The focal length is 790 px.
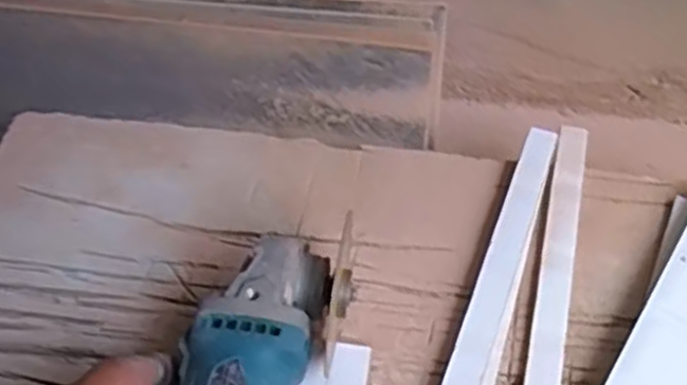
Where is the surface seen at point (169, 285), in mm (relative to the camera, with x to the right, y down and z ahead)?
(-119, 64, 547)

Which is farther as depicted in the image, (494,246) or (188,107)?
(188,107)

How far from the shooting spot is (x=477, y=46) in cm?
67.4

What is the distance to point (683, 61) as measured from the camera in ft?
2.143

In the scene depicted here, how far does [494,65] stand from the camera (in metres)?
0.690

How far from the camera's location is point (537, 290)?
524 millimetres

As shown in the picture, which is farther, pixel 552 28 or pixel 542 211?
pixel 552 28

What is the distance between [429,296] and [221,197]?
17.0 centimetres

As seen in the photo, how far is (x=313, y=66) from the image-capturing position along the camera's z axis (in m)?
0.643

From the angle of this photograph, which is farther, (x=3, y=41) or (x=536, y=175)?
(x=3, y=41)

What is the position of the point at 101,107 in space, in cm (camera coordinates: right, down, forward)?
(-20.3, -7.1, 67.6)

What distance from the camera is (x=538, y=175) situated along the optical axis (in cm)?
57.2

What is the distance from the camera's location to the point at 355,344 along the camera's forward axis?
1.655ft

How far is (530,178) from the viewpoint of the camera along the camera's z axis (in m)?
0.570

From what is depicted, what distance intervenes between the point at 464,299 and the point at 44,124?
35.7cm

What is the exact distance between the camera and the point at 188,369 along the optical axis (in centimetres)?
42.3

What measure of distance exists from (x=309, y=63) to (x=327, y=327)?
25.7 centimetres

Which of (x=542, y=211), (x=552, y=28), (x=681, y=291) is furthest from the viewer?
(x=552, y=28)

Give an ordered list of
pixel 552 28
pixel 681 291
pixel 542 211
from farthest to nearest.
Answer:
pixel 552 28
pixel 542 211
pixel 681 291

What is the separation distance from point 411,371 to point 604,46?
332 mm

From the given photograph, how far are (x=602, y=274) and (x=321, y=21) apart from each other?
29.7 cm

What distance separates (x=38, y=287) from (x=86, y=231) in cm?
5.1

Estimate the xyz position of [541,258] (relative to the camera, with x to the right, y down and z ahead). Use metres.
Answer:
(0.138, 0.046, 0.539)
